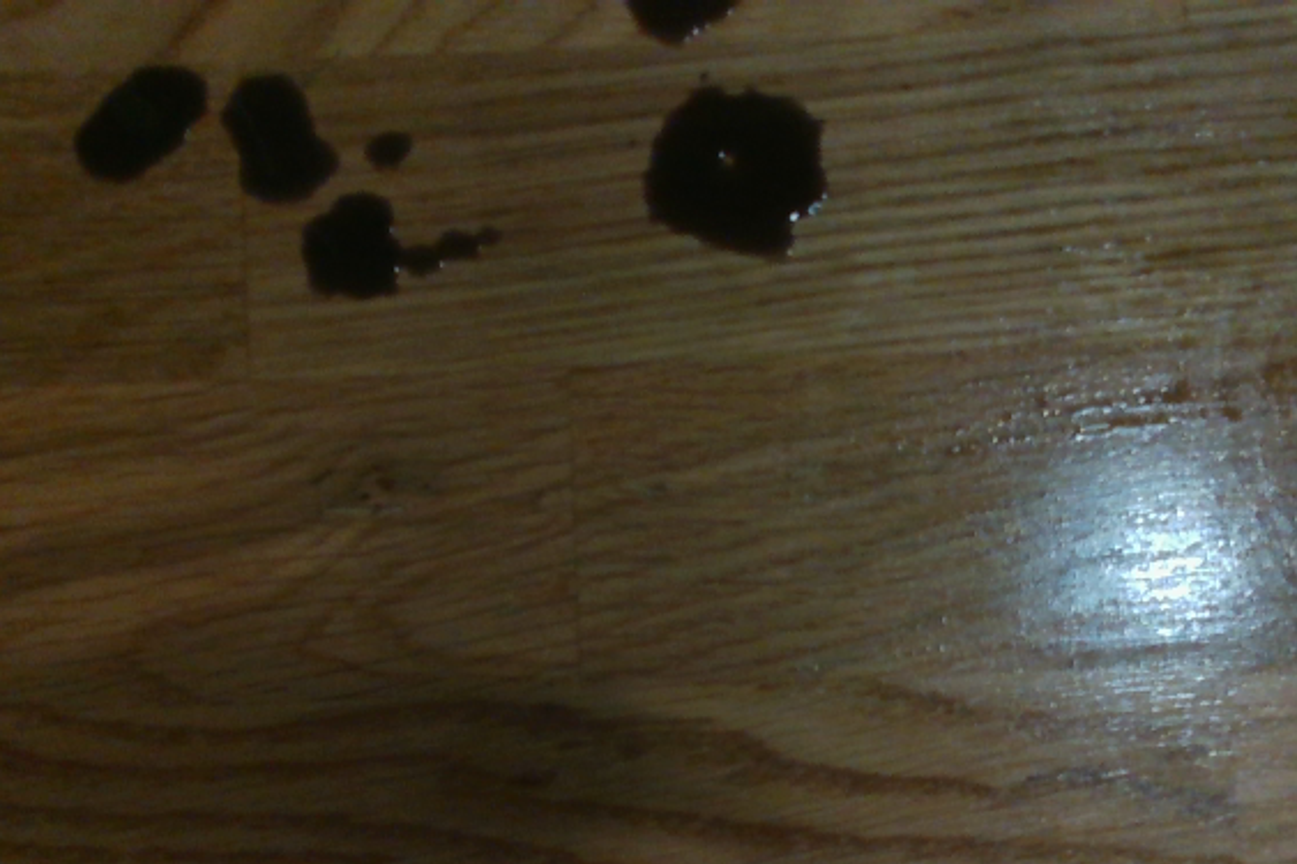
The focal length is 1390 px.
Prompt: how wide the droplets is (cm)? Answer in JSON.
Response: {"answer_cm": 2.8}

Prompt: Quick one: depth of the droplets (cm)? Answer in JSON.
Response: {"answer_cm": 22.5}

